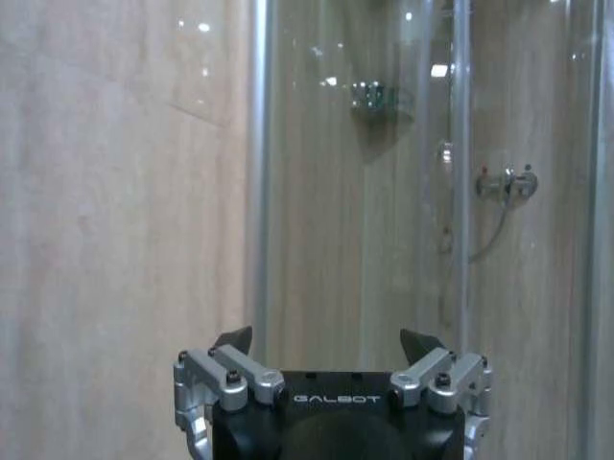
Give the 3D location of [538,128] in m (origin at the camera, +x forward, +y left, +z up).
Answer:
(1.223, -0.890, 0.300)

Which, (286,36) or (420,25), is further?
(286,36)

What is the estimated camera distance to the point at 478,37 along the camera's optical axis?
1.304 metres

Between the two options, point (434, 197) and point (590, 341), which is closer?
point (434, 197)

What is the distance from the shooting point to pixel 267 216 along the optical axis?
0.758m

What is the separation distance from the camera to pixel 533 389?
48.01 inches

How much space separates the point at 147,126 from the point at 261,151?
28.1 centimetres

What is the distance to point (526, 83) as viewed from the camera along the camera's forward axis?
1.242 metres

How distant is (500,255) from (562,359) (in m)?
0.358

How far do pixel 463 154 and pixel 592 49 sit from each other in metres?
0.974

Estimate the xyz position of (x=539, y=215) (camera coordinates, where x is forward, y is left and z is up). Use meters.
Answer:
(1.217, -0.890, 0.045)

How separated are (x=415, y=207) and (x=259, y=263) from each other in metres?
0.370

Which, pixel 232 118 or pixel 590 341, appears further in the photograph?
pixel 590 341

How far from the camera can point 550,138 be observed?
120.4cm

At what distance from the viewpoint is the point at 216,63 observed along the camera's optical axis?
66.5 centimetres

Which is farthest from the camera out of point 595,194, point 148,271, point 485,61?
point 485,61

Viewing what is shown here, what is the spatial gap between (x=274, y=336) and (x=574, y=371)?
1155 mm

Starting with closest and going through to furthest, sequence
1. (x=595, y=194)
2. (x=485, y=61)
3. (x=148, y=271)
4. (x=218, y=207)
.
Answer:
(x=148, y=271) < (x=218, y=207) < (x=595, y=194) < (x=485, y=61)

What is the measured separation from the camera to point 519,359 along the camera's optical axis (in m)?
1.243

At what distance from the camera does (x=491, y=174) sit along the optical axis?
1301 millimetres

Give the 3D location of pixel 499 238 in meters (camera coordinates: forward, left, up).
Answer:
(1.283, -0.771, -0.023)

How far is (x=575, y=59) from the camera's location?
1.174 metres

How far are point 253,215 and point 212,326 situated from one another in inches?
8.43
